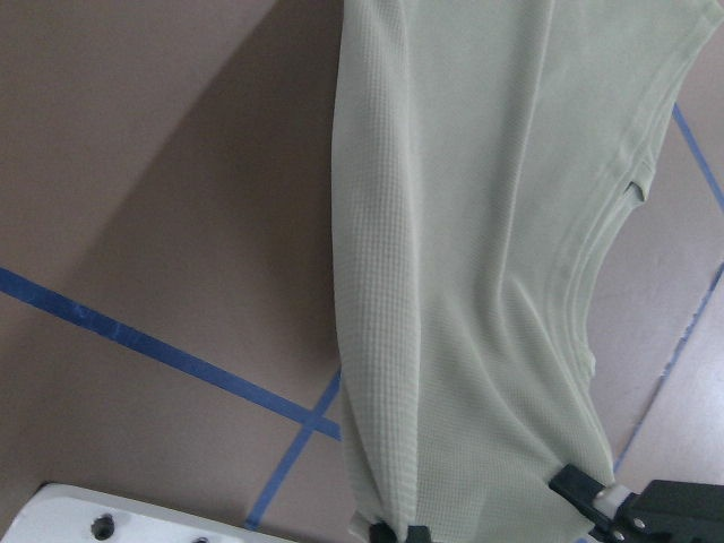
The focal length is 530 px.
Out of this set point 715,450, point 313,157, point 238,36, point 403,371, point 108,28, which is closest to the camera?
point 403,371

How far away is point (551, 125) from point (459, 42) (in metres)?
0.11

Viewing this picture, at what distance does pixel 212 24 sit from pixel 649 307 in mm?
491

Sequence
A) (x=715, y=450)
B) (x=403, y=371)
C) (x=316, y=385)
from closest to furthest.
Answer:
1. (x=403, y=371)
2. (x=316, y=385)
3. (x=715, y=450)

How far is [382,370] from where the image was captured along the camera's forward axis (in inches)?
8.36

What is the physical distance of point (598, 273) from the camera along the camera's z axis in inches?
18.76

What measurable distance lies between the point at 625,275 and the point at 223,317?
38.8 centimetres

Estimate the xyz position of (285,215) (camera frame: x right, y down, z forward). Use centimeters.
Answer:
(-4.4, -3.4, 30.3)

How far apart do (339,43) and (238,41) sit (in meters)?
0.06

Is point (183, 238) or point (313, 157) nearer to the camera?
point (183, 238)

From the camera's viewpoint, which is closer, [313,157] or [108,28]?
[108,28]

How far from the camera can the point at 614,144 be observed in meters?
0.45

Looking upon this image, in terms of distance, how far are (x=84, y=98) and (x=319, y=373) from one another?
202mm

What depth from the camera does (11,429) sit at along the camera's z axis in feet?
0.83

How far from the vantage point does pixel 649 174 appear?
480mm

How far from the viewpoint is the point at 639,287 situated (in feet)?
1.71

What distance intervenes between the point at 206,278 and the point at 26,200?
0.09m

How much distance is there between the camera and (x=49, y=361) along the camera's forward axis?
255 mm

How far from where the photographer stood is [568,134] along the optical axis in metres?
0.41

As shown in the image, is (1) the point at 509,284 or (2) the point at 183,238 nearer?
(2) the point at 183,238

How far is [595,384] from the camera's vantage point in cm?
51.9

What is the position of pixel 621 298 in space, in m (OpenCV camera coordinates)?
(0.250, 0.023, 0.507)

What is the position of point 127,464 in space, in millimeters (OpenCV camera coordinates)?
(-128, 103, 286)
